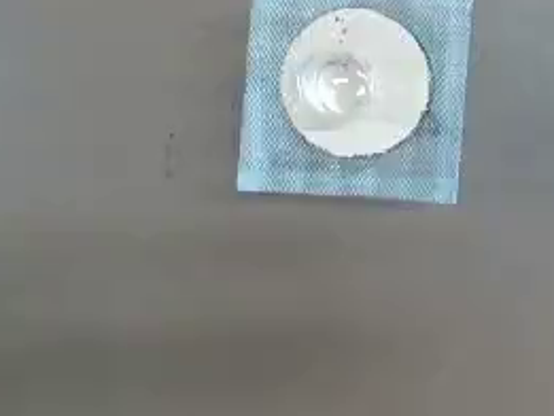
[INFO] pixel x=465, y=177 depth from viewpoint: 58 cm.
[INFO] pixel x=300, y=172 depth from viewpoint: 47 cm.
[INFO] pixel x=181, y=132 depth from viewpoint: 61 cm.
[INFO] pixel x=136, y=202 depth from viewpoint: 62 cm.
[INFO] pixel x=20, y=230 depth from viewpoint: 64 cm.
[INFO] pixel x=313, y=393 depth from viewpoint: 62 cm.
